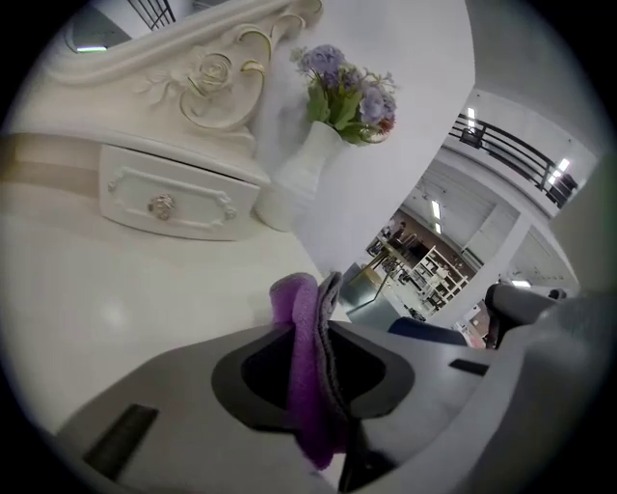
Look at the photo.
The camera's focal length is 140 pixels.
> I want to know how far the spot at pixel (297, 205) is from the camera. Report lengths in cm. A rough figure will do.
26
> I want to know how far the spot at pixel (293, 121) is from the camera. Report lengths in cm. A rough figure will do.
24
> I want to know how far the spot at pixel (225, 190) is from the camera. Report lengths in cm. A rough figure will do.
13
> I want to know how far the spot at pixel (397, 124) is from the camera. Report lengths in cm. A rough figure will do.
33
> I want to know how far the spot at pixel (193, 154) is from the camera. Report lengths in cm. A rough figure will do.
10
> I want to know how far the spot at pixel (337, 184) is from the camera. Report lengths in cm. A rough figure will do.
40
